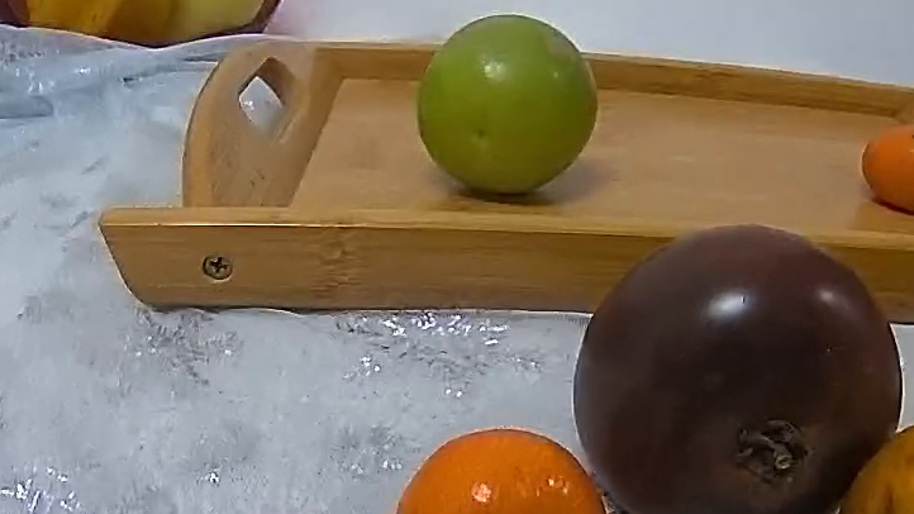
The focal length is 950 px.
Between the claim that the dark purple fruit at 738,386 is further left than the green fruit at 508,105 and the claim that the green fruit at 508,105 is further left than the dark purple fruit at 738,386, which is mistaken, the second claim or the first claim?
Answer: the first claim
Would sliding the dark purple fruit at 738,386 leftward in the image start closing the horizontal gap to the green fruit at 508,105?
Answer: yes
